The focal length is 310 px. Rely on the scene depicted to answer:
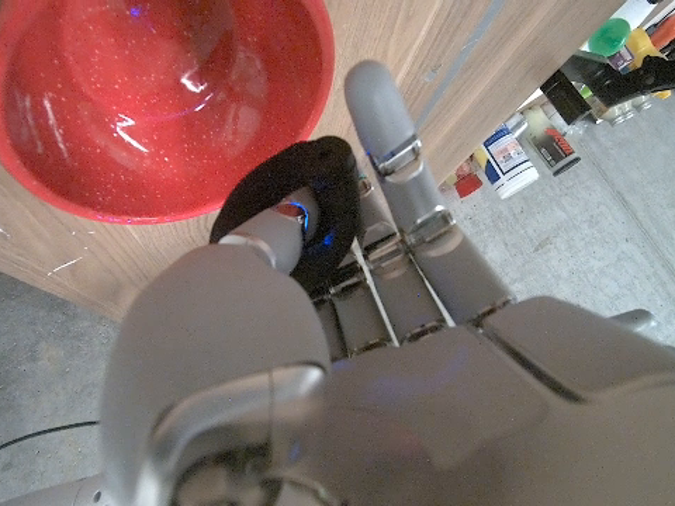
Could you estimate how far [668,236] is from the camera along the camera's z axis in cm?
140.3

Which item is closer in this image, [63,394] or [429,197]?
[429,197]

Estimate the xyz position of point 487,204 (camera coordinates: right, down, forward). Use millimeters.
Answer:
(524, -156, 1194)

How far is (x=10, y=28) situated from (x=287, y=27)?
0.117 metres

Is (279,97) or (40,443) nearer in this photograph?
(279,97)

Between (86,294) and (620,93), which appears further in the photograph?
(620,93)

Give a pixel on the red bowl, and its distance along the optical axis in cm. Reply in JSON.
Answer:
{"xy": [152, 97], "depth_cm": 18.5}

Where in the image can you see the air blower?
(293, 211)

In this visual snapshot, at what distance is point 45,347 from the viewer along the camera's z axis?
0.661m

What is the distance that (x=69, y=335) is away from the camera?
0.683 meters

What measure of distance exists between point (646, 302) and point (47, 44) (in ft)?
5.513

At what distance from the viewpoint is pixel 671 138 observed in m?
1.642

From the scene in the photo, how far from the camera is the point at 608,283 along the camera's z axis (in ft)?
4.044

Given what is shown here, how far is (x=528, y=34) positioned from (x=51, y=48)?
0.438 m

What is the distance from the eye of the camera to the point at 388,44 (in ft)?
0.883

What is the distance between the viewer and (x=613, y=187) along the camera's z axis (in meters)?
1.415

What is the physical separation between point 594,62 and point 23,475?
4.682 feet

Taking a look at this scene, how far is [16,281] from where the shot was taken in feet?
2.212

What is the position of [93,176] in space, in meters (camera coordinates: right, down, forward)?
(-0.142, -0.041, 0.167)
